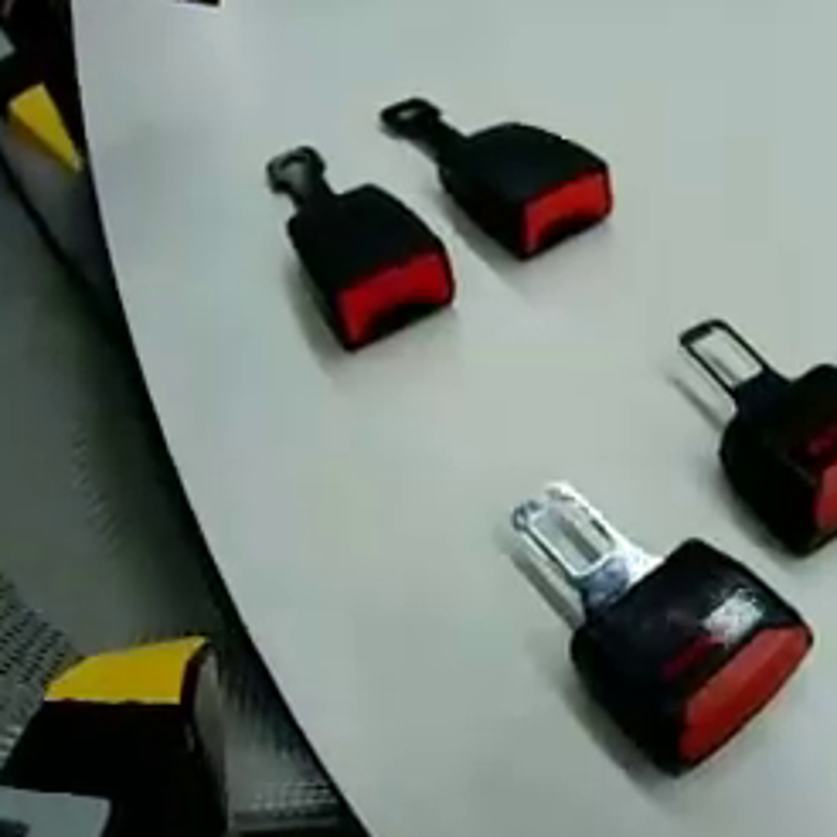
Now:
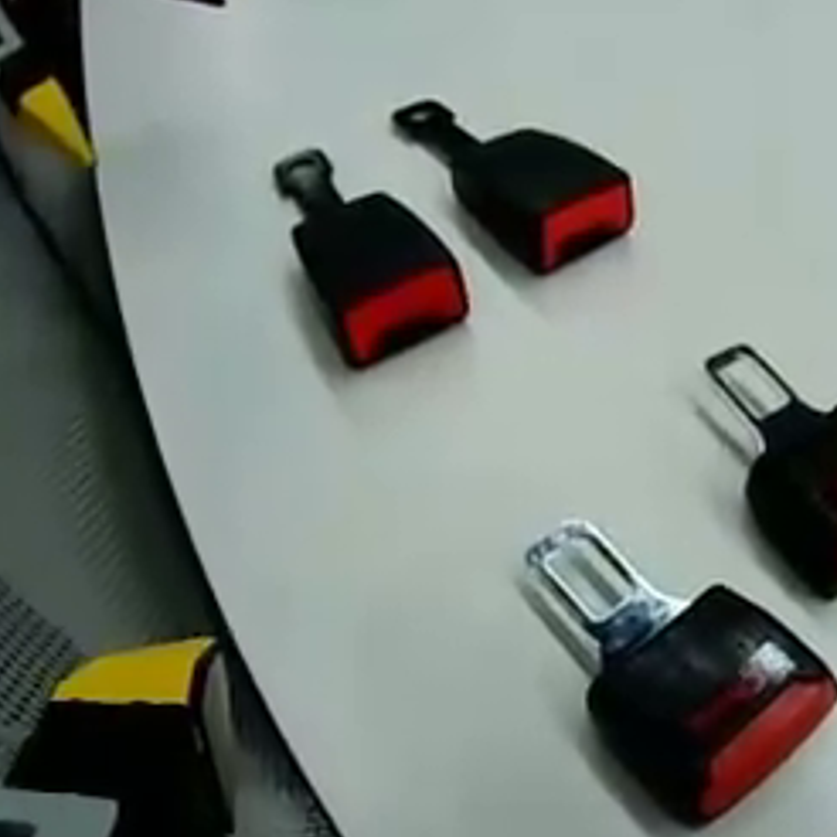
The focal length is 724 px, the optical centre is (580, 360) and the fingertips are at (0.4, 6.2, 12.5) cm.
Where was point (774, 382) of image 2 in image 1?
[746, 353]
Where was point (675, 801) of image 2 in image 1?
[655, 747]
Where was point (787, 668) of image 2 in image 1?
[758, 615]
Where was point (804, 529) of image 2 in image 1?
[775, 487]
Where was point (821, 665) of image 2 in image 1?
[793, 612]
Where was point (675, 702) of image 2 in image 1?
[653, 650]
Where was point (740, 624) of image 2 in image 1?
[713, 575]
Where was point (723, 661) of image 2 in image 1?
[697, 611]
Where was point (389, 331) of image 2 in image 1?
[380, 315]
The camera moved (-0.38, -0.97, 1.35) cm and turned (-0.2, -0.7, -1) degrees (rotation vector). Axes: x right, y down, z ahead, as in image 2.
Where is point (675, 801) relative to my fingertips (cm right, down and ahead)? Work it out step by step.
Match in image 1: (655, 747)
Lens distortion: too large to triangulate
Depth by eye ≈ 15.8 cm
Right of the camera ≈ 2.4 cm
Down from the camera ≈ 11.2 cm
Offset = (right, down, depth) - fingertips = (2.4, 11.2, 15.8) - (0.4, 6.2, 12.5) = (2.0, 5.0, 3.3) cm
If I closed now, would that point be between the fingertips? no
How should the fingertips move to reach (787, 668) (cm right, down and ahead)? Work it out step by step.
Match in image 1: (758, 615)
Lens distortion: too large to triangulate
Depth by eye ≈ 16.4 cm
Right of the camera ≈ 5.2 cm
Down from the camera ≈ 7.7 cm
Offset = (right, down, depth) - fingertips = (5.2, 7.7, 16.4) - (0.4, 6.2, 12.5) = (4.8, 1.5, 3.9) cm
If I closed now, would that point be between the fingertips? no
